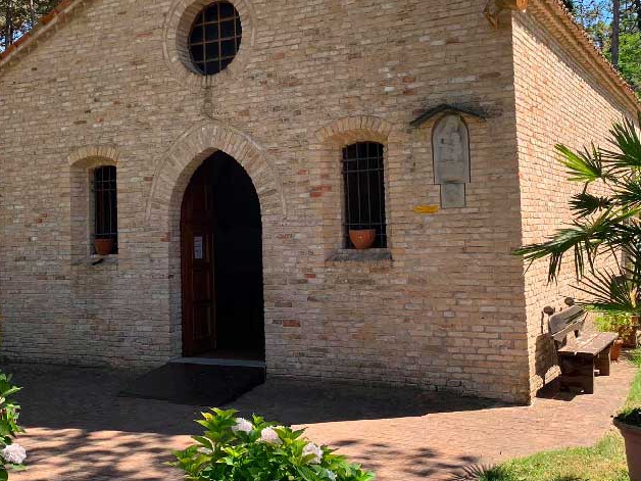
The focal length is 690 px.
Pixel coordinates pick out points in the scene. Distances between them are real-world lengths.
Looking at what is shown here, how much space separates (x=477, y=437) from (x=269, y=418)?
2355 millimetres

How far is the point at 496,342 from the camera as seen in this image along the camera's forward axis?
8.53 metres

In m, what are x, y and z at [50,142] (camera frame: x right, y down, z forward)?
(-4.61, -1.67, 11.36)

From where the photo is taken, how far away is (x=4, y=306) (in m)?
11.7

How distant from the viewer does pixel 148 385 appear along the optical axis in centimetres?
952

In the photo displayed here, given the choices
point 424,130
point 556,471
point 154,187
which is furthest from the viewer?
point 154,187

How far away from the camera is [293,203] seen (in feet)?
31.3

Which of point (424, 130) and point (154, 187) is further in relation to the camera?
point (154, 187)

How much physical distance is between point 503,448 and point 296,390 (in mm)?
3150

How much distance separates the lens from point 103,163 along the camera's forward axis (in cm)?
1127

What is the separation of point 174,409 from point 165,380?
3.45 feet

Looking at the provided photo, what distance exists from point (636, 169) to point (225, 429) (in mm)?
3993

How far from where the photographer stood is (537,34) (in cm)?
948

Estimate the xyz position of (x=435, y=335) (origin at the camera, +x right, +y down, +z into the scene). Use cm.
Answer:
(143, 118, 881)

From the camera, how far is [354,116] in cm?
918

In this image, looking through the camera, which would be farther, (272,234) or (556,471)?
(272,234)

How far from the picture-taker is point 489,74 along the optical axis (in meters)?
8.53

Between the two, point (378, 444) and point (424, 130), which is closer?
point (378, 444)

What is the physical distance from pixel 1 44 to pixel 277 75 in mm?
19423

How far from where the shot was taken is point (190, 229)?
11.1 meters

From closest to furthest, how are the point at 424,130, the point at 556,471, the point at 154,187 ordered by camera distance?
the point at 556,471
the point at 424,130
the point at 154,187

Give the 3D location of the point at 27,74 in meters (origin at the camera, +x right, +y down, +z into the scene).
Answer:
(-5.11, -2.90, 11.51)

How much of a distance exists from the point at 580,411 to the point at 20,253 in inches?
354
